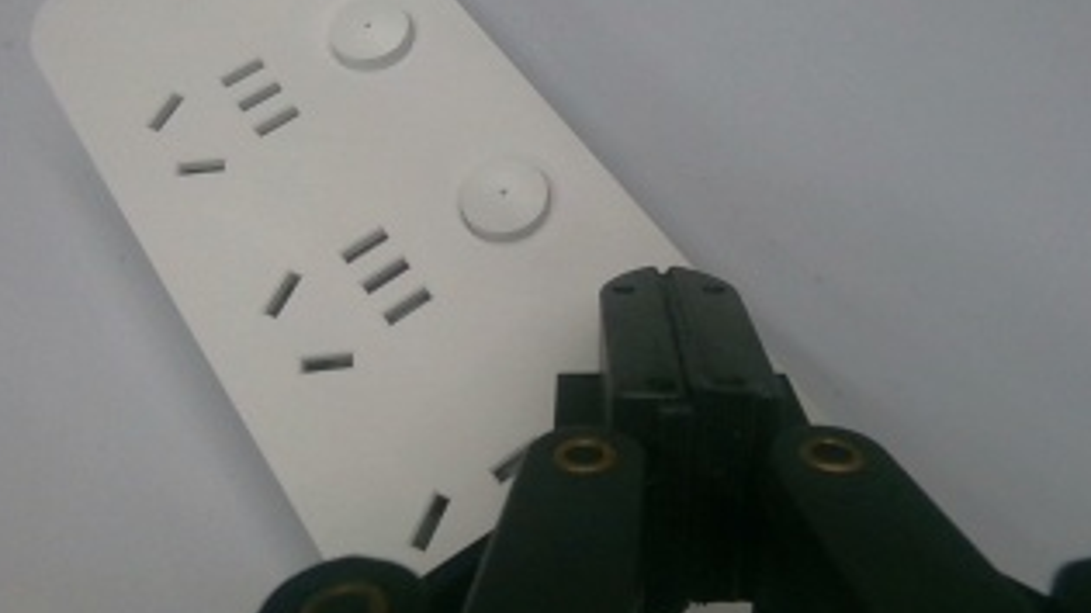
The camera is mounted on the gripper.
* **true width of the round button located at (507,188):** 1.4 cm
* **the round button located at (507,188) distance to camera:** 11.9 cm
